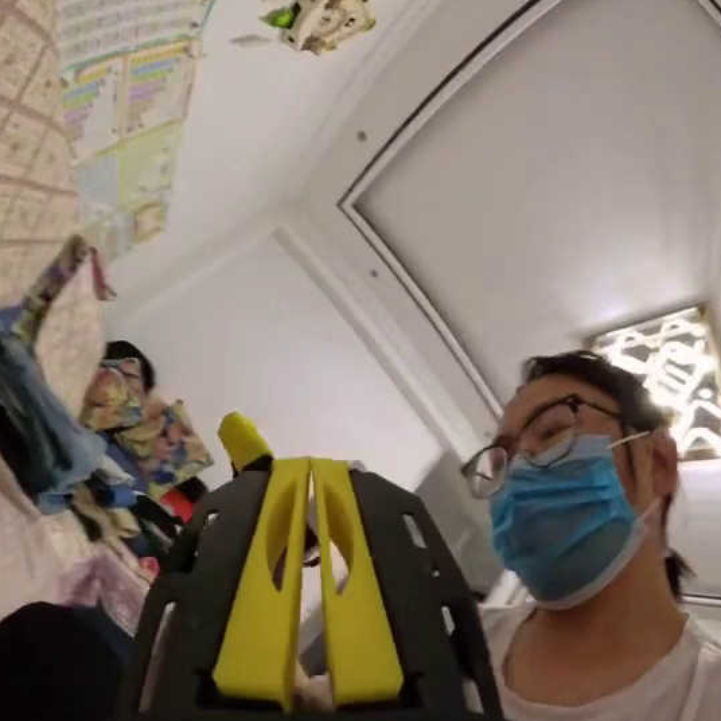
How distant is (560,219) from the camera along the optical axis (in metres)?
2.332

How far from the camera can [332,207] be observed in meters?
3.431

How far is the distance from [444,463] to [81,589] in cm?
320.7

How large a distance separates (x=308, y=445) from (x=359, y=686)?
10.138ft

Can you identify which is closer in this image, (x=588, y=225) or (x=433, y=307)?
(x=588, y=225)

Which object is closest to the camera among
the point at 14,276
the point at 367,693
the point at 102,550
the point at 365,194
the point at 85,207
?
the point at 367,693

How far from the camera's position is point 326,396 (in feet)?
10.682

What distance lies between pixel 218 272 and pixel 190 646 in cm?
341.6

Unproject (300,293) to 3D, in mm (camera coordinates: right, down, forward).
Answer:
(-530, -618, 3454)

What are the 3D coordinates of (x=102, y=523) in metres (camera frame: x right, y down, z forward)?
(-0.865, 0.507, 0.987)

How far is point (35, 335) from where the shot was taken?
1.175 metres

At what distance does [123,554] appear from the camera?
110.4 centimetres

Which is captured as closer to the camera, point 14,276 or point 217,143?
point 14,276

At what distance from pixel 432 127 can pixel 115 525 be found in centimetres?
295.9

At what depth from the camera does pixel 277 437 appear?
2.919 meters

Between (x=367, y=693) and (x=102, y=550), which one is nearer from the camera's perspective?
(x=367, y=693)

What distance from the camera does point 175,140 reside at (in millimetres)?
1712

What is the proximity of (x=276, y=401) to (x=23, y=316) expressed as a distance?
6.853 ft

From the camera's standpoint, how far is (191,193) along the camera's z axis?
2.255m

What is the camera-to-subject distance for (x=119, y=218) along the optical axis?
73.02 inches

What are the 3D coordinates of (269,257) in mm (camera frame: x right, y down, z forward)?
(-804, -969, 3422)

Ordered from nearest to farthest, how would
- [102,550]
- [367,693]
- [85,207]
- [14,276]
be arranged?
[367,693], [14,276], [102,550], [85,207]

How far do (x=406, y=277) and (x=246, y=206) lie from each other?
1.499m
